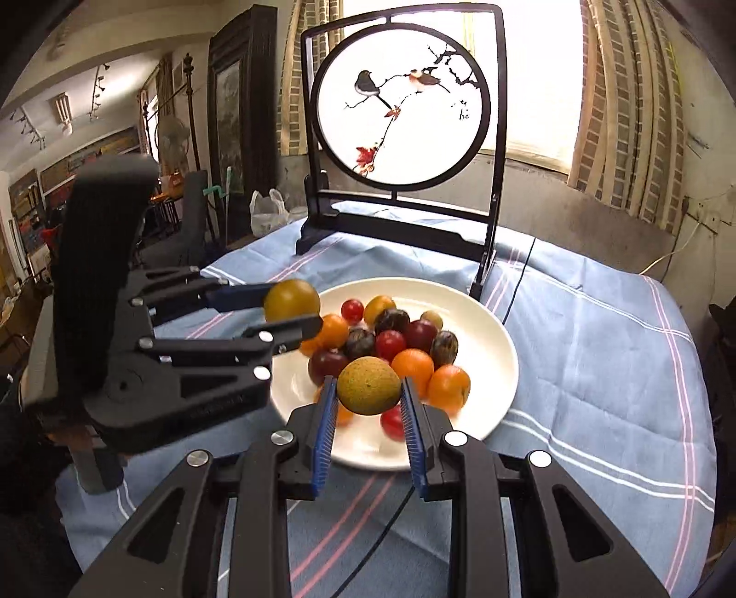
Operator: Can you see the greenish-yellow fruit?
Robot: yes
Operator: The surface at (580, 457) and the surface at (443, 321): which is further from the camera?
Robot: surface at (443, 321)
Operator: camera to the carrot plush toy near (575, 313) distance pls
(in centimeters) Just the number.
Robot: not visible
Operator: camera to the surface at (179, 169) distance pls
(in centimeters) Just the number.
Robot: 192.8
